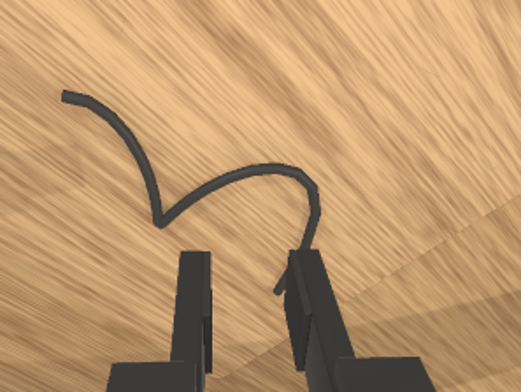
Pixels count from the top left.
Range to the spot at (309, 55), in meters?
0.219 meters
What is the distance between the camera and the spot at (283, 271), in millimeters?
289 millimeters
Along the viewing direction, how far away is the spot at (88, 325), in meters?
0.305 meters
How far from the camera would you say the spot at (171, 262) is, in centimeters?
27.8 centimeters
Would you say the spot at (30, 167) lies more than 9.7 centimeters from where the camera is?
yep
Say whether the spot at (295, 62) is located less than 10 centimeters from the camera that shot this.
nope
